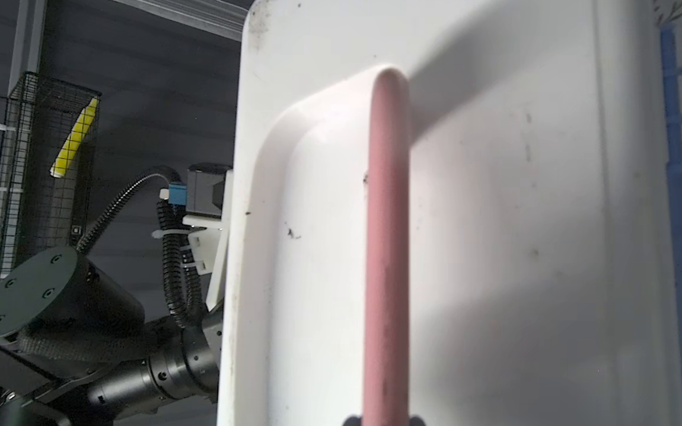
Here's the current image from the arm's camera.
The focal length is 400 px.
[INFO] pixel (x=284, y=106) depth from viewpoint: 14 centimeters
[INFO] Euclidean pixel (x=28, y=278)–pixel (x=308, y=162): 21 centimeters
[INFO] pixel (x=28, y=278) depth (from camera): 25 centimeters
[INFO] lens-to-pixel (x=345, y=144) distance: 13 centimeters
[INFO] pixel (x=25, y=284) camera depth: 25 centimeters
[INFO] depth order pixel (x=308, y=162) vs pixel (x=344, y=411) - farther: pixel (x=308, y=162)
[INFO] pixel (x=402, y=206) to pixel (x=284, y=106) dist: 8 centimeters
